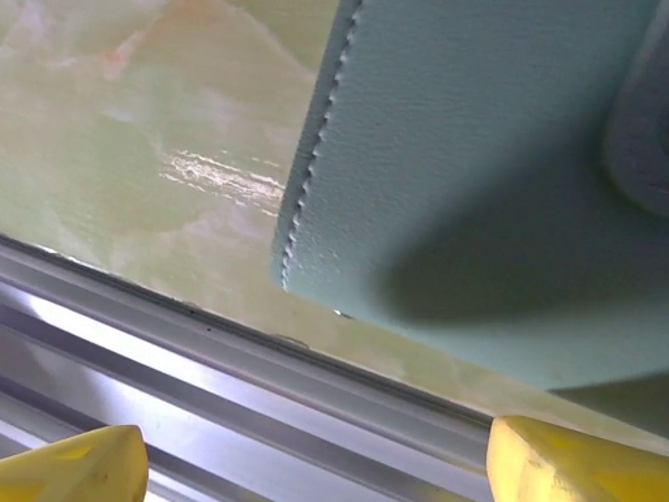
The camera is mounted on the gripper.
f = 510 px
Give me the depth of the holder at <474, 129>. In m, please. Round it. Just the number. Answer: 0.08
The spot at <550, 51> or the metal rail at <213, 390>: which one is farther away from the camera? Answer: metal rail at <213, 390>
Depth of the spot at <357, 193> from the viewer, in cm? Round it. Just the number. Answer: 8
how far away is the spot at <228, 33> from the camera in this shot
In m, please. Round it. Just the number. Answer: 0.10
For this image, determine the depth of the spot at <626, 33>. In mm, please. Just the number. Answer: 66
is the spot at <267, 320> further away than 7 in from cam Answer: No.
